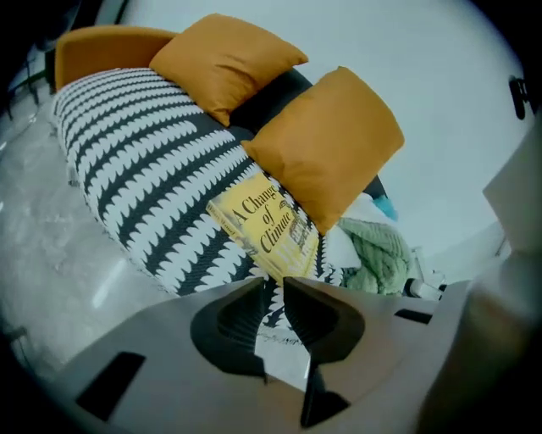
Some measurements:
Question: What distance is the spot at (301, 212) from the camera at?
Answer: 37.8 cm from the camera.

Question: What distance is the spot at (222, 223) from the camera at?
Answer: 20.9 cm from the camera.

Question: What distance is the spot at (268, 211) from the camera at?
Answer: 25.3 cm from the camera.

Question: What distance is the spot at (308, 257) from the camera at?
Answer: 27.7 cm from the camera.

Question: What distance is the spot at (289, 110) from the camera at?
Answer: 28.7 cm from the camera.

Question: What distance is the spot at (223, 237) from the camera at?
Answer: 20.9 cm from the camera.

